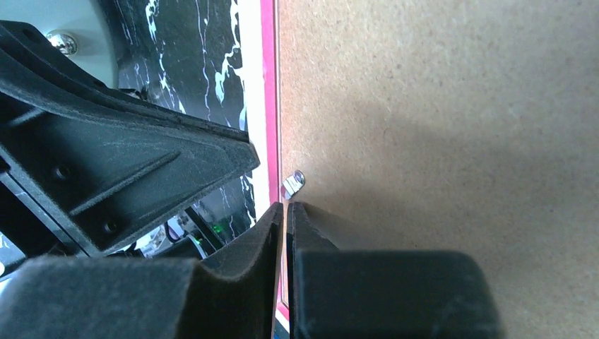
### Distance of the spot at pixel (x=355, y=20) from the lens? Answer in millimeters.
About 88 millimeters

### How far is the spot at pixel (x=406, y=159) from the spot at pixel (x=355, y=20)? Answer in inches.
About 1.7 inches

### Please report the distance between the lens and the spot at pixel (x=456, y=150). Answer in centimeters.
About 7.9 centimeters

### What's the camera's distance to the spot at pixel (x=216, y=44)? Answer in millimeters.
About 176 millimeters

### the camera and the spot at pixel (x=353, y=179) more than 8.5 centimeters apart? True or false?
True

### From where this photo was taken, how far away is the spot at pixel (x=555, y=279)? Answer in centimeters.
About 7.2 centimeters

